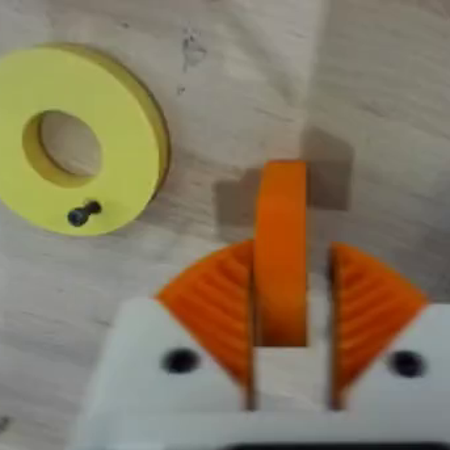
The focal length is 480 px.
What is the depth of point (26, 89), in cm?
20.8
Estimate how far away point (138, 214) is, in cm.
23.3
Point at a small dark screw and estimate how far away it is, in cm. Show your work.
Pixel: (85, 211)
Endpoints: (69, 223), (97, 202)
Size in pixels = √((97 − 69)² + (223 − 202)²) = 35 px
True size ≈ 1.6 cm
Distance from the camera = focal length × true size / size in pixels = 480 × 1.6 / 35 = 21.9 cm
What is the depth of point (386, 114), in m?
0.222
